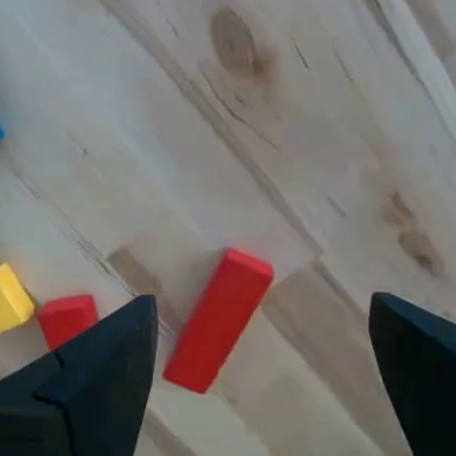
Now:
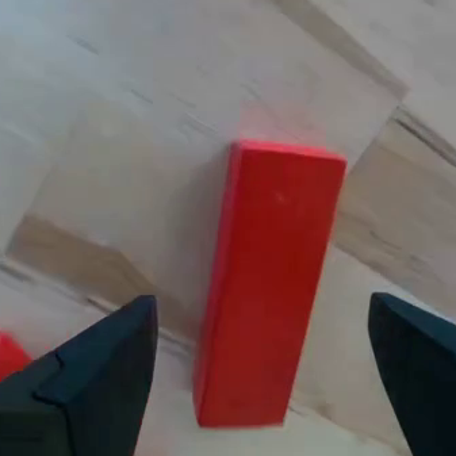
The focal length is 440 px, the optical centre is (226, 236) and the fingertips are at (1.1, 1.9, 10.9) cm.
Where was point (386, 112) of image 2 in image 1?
[308, 259]
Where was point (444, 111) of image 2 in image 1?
[341, 269]
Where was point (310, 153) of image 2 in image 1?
[256, 266]
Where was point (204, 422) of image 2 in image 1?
[166, 376]
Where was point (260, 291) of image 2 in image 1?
[215, 322]
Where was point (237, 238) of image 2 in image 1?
[211, 294]
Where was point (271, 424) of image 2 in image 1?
[198, 391]
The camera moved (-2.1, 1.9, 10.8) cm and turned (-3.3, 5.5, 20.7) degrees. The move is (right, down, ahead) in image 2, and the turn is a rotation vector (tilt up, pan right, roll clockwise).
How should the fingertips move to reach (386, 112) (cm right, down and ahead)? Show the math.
Same point in image 1: (308, 259)
Lens distortion: small
With the camera's turn undone = (308, 259) rotated by (3.3, -5.5, -20.7) degrees = (264, 211)
Shift in x = 264 - 386 = -122 px
Pixels from centre = 264 - 226 = 38 px
Depth = (focal length · move right - pixels from centre · move ahead) / shift = (440 · (-2.1) - 38 · 10.8) / (-122) = (-924 - 410.4) / (-122) = -1334.4 / (-122) = 10.9 cm
Right of the camera = (x - centre x) · depth / focal length = (386 - 226) · 10.9 / 440 = 4.0 cm
Down from the camera = (y - centre y) · depth / focal length = (112 - 236) · 10.9 / 440 = -3.1 cm
Offset = (right, down, depth) - fingertips = (4.0, -3.1, 10.9) - (1.1, 1.9, 10.9) = (2.9, -5.0, 0.0) cm
Would closing now pinch that exact spot? no
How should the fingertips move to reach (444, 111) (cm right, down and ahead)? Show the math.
Same point in image 1: (341, 269)
Lens distortion: small
With the camera's turn undone = (341, 269) rotated by (3.3, -5.5, -20.7) degrees = (297, 209)
Shift in x = 297 - 444 = -147 px
Pixels from centre = 297 - 226 = 71 px
Depth = (focal length · move right - pixels from centre · move ahead) / shift = (440 · (-2.1) - 71 · 10.8) / (-147) = (-924 - 766.8) / (-147) = -1690.8 / (-147) = 11.5 cm
Right of the camera = (x - centre x) · depth / focal length = (444 - 226) · 11.5 / 440 = 5.7 cm
Down from the camera = (y - centre y) · depth / focal length = (111 - 236) · 11.5 / 440 = -3.3 cm
Offset = (right, down, depth) - fingertips = (5.7, -3.3, 11.5) - (1.1, 1.9, 10.9) = (4.6, -5.2, 0.6) cm
Would closing now pinch that exact spot? no
